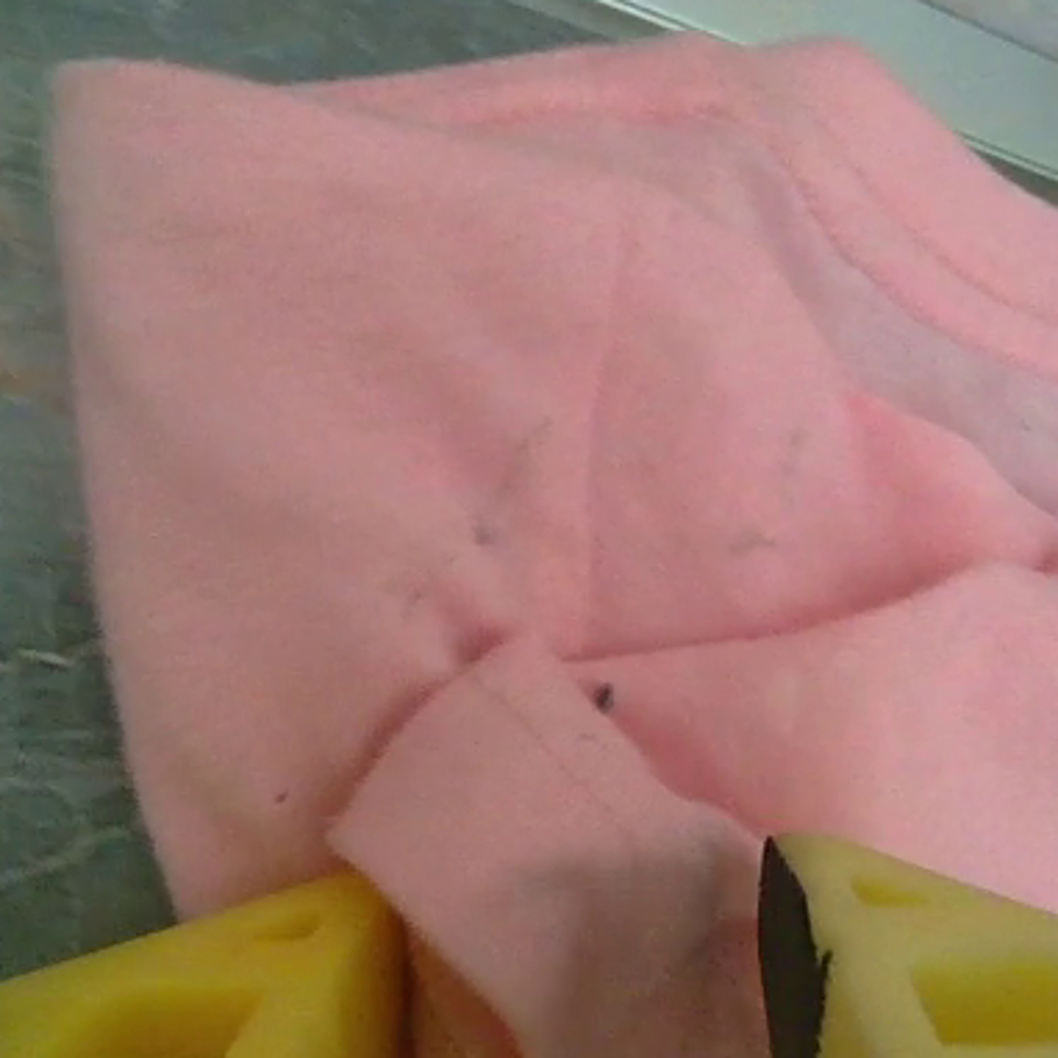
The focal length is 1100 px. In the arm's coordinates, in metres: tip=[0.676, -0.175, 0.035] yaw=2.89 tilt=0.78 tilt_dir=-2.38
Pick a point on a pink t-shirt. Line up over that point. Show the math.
Pink t-shirt: at (626, 465)
Spot straight below the gripper: (580, 893)
Error right in the picture ≈ 0.008 m
Error up in the picture ≈ 0.039 m
Picture right, in the arm's axes = (cos(yaw), sin(yaw)) = (cos(2.89), sin(2.89)) = (-0.969, 0.249)
Picture up, in the arm's axes = (-sin(yaw), cos(yaw)) = (-0.249, -0.969)
Move = error right * picture right + error up * picture up = 0.008 * (-0.969, 0.249) + 0.039 * (-0.249, -0.969) = (-0.017, -0.036) m
Target = tip + move = (0.676, -0.175) + (-0.017, -0.036) = (0.659, -0.211) m
Distance to move = sqrt((-0.017)^2 + (-0.036)^2) = 0.040 m
Lined up before the move (within 0.02 m)? 0.040 >= 0.02, so no
